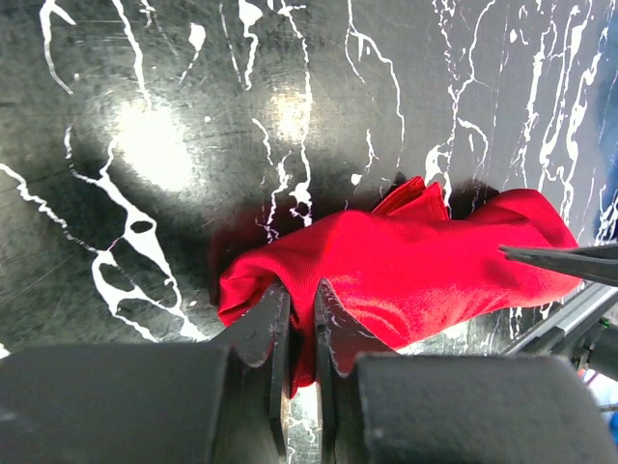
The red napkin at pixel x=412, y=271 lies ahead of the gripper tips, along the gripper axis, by 0.010 meters.
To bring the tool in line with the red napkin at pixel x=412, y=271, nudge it right.
